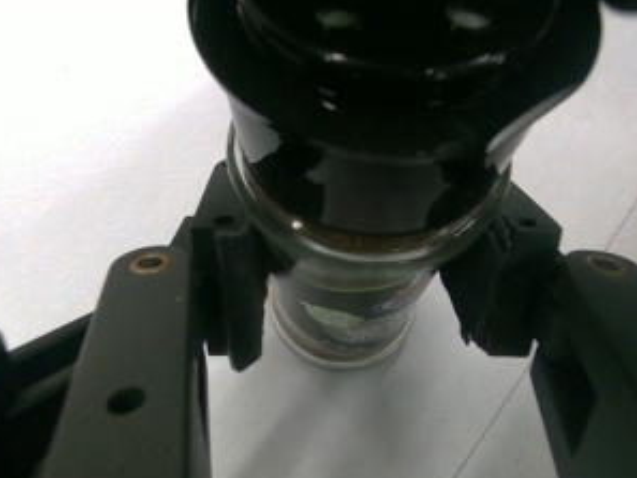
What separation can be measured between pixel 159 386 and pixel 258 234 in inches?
1.15

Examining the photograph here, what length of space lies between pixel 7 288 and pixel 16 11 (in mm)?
127

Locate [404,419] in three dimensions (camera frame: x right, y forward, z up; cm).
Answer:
(2.3, 12.5, -4.9)

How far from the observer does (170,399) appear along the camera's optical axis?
0.036 m

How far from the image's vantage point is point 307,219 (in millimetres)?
54

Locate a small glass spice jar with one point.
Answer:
(350, 309)

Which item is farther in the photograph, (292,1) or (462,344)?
(462,344)

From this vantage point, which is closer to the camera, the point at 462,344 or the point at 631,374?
the point at 631,374

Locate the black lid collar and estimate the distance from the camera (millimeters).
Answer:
(382,108), 36 millimeters

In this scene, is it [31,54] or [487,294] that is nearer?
[487,294]

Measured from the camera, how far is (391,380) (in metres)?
0.130

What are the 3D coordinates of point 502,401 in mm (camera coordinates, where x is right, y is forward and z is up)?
(51, 127, -45)

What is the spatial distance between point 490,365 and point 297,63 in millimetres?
119

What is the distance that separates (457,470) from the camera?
120mm

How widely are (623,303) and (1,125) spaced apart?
19.6 cm

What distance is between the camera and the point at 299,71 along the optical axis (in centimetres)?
3.6

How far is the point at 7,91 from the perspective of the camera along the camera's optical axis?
0.575 ft

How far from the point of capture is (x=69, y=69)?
0.592 feet

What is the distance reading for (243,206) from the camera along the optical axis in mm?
62
